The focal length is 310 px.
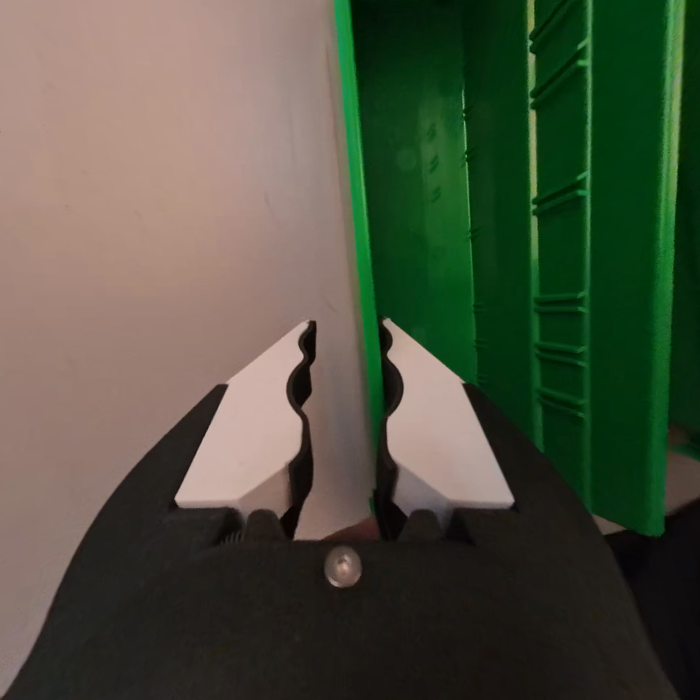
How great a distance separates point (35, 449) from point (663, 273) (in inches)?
12.40

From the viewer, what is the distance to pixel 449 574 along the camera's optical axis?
4.8 centimetres

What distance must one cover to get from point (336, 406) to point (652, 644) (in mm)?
247

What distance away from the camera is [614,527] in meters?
0.235

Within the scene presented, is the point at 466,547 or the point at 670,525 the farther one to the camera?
the point at 670,525

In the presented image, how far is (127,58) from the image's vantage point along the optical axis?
16.3 cm

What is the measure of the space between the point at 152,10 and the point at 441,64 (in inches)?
6.23

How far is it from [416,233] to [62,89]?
20.5 centimetres

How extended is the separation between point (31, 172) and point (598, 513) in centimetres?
32.9

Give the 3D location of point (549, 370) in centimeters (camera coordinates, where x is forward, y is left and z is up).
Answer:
(15.2, -9.8, -1.0)

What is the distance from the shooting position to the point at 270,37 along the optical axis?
0.561ft

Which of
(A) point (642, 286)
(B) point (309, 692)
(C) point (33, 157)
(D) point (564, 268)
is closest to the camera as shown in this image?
(B) point (309, 692)

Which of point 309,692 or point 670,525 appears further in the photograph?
point 670,525

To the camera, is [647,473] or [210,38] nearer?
[647,473]

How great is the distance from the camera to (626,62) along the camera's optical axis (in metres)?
0.107

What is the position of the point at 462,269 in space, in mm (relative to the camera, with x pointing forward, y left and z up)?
(193, -70, 50)

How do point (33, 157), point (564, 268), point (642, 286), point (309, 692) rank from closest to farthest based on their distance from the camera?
point (309, 692)
point (642, 286)
point (564, 268)
point (33, 157)

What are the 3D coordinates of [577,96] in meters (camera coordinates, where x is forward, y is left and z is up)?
(0.123, -0.090, 0.100)

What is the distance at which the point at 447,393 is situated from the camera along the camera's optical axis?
0.296 feet

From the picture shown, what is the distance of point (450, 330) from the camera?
197 mm

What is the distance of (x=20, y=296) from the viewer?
0.552 ft

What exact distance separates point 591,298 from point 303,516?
20.2 cm

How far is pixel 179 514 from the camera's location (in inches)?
2.34
